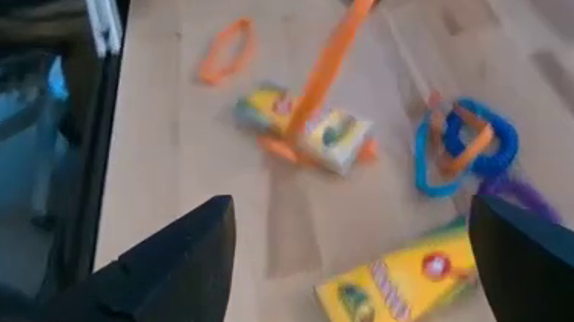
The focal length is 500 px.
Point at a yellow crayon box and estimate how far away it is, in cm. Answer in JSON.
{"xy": [375, 298], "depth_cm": 25.0}
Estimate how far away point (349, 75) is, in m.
0.381
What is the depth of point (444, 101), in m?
0.350
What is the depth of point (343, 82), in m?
0.377
